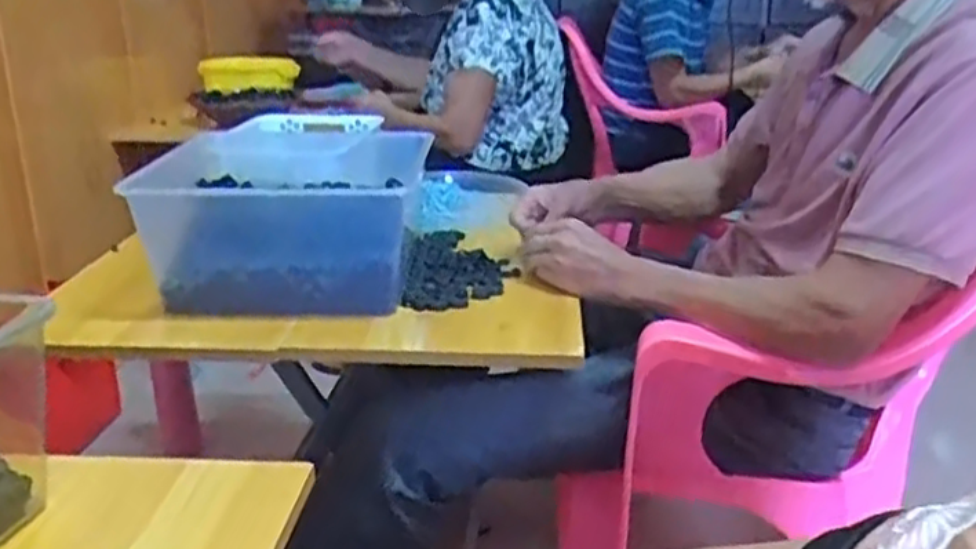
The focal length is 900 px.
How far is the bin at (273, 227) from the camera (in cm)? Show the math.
Edges: (113, 189), (415, 189)
Real size ≈ 35.6 cm
Apparent size = 415 - 113 = 302 px
Depth = focal length * real size / apparent size = 900 * 35.6 / 302 = 106.1 cm
